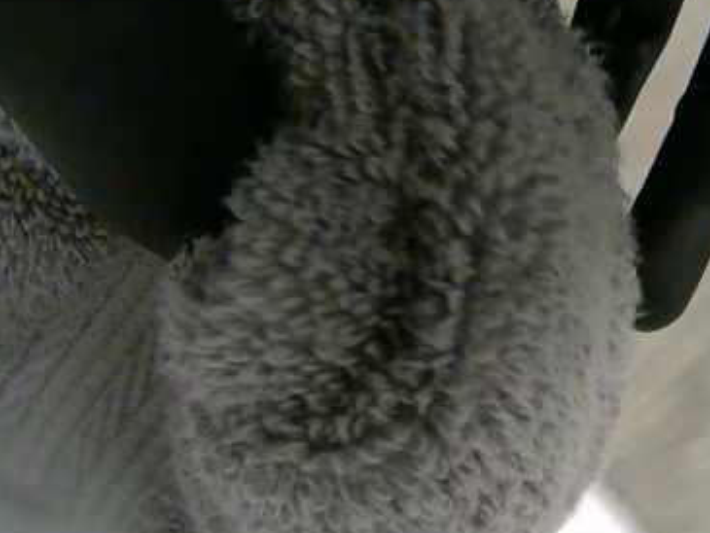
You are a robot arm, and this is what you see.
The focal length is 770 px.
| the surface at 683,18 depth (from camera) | 64 centimetres |
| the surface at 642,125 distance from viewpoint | 64 centimetres |
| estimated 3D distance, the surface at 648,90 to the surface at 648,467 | 32 centimetres |
